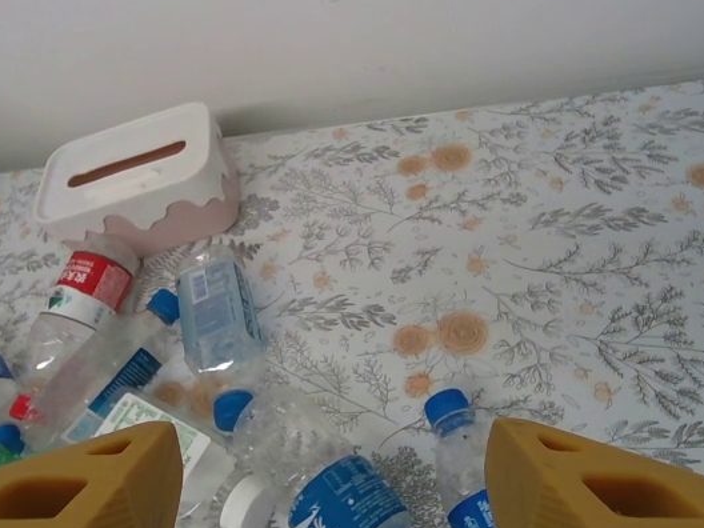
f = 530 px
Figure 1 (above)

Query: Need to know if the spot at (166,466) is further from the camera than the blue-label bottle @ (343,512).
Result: No
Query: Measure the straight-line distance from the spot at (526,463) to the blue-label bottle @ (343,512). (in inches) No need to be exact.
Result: 10
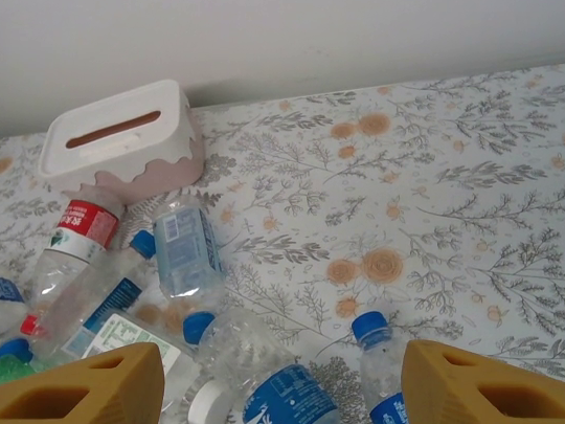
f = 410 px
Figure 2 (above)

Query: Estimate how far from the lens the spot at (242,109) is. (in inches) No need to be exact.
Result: 24
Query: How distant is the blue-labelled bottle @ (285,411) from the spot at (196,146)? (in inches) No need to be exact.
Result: 14
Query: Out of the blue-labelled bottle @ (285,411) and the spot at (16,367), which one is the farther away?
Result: spot at (16,367)
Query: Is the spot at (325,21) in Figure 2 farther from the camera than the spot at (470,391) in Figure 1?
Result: Yes
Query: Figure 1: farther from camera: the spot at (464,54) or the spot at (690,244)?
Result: spot at (464,54)
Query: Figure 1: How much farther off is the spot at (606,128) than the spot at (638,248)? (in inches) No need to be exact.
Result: 3
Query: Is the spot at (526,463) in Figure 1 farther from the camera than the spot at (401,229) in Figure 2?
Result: No
